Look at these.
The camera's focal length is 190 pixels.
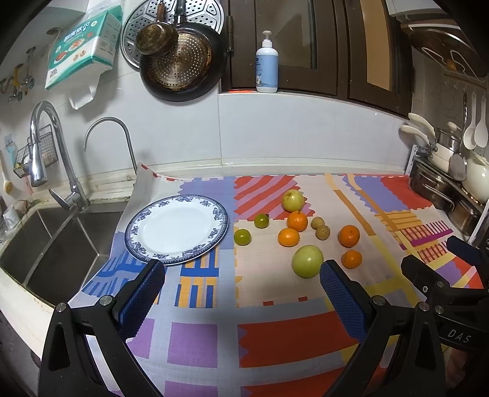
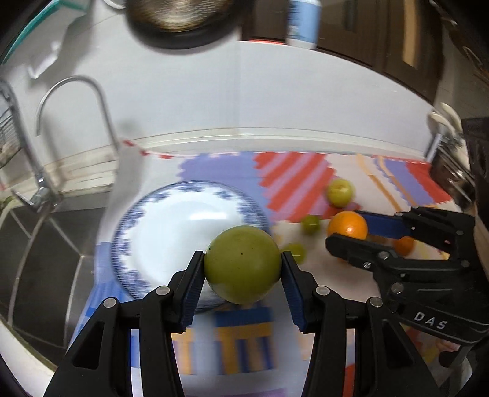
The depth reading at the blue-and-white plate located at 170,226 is 26.2 cm.
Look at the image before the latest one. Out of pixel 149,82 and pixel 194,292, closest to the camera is pixel 194,292.
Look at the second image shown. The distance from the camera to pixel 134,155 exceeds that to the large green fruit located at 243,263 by 20.7 cm.
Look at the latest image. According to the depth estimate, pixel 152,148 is 35.9 cm from the camera.
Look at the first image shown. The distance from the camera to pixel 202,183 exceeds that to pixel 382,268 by 26.2 cm.
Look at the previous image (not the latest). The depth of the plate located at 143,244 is 32.2 cm.
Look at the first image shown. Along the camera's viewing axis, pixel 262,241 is 33.7 cm out.
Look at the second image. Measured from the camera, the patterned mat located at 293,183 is 34.0 cm away.
